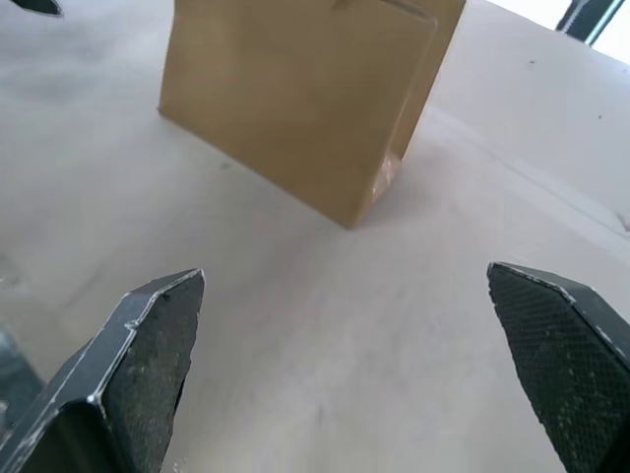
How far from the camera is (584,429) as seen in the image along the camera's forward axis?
6.7 centimetres

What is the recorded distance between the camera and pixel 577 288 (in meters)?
0.073

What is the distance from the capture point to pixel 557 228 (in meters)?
0.290

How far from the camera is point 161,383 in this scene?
74mm

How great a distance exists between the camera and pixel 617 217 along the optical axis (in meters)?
0.307

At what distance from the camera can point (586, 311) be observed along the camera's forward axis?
67 mm

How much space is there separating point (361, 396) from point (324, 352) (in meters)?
0.028

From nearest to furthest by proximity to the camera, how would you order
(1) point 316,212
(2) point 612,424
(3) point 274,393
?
(2) point 612,424 → (3) point 274,393 → (1) point 316,212

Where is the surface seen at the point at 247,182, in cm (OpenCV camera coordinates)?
(-4.2, -3.6, 26.1)

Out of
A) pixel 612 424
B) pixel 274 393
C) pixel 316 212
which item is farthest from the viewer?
pixel 316 212

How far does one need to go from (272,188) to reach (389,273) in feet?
0.312

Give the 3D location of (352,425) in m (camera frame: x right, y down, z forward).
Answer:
(0.019, 0.085, 0.174)

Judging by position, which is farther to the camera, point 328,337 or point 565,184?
point 565,184

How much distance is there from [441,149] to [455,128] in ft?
0.127

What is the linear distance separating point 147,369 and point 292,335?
0.136 meters

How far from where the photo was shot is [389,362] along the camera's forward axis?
7.74 inches

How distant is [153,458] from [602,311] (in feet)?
0.274

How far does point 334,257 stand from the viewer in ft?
0.775

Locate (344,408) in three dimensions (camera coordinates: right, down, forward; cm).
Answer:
(1.6, 7.9, 17.9)

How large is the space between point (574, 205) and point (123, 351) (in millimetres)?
348

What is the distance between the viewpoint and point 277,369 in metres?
0.187

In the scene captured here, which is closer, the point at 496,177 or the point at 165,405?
the point at 165,405

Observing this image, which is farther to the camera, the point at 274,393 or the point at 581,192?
the point at 581,192
